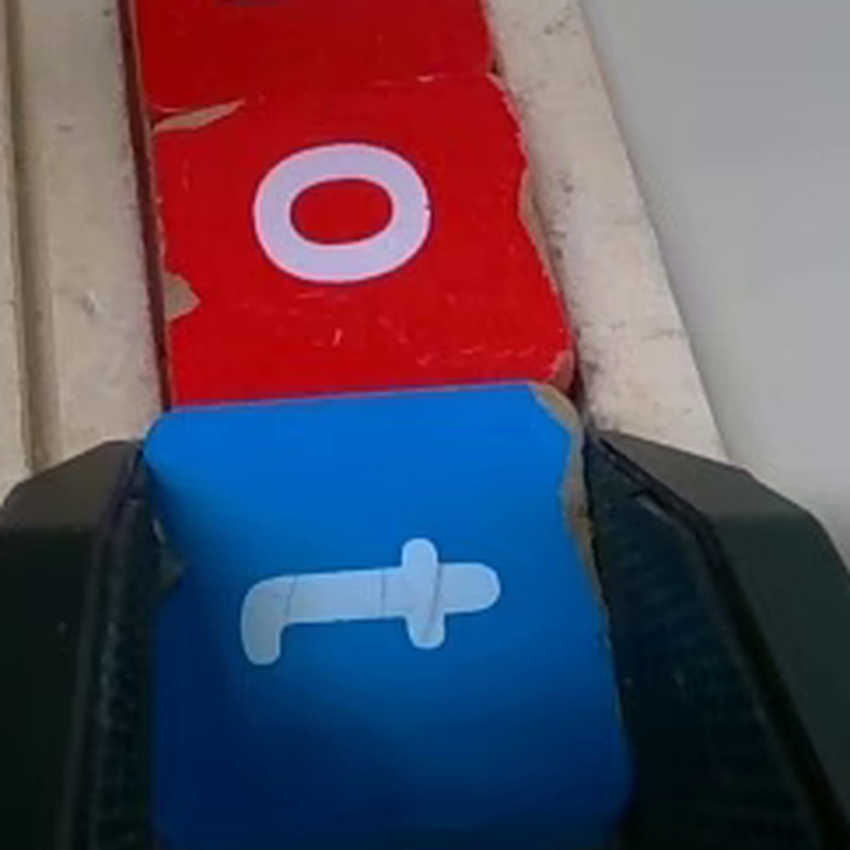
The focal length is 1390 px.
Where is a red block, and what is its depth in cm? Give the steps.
Location: (344, 236)
Opposite edges: (162, 260), (532, 229)
Apparent span = sqrt((532 - 162)^2 + (260 - 229)^2) = 371 px
True span ≈ 2.9 cm
Distance = focal length * true span / apparent span = 1390 * 2.9 / 371 = 10.9 cm
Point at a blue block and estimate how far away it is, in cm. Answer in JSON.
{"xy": [407, 701], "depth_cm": 8.5}
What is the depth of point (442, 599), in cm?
8.7
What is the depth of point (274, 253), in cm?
11.0
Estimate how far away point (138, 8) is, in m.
0.12
